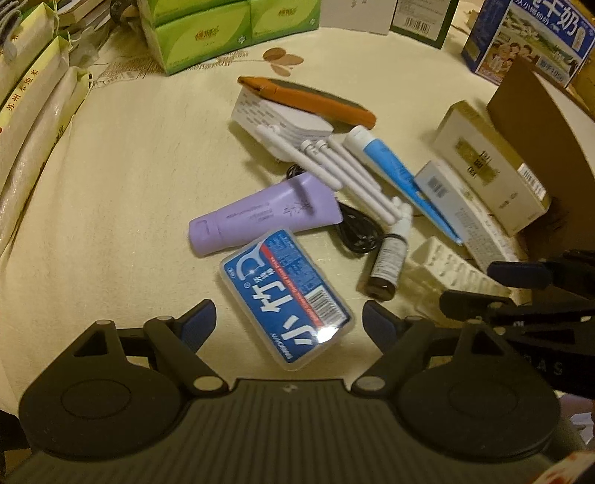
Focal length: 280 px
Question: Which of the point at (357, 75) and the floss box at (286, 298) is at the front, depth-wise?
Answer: the floss box at (286, 298)

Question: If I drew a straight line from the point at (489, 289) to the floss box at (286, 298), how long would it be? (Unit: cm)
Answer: approximately 14.8 centimetres

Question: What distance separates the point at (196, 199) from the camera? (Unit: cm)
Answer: approximately 23.0 centimetres

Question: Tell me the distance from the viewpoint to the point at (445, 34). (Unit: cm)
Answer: approximately 37.0 centimetres

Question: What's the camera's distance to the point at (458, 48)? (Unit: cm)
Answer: approximately 42.7 centimetres

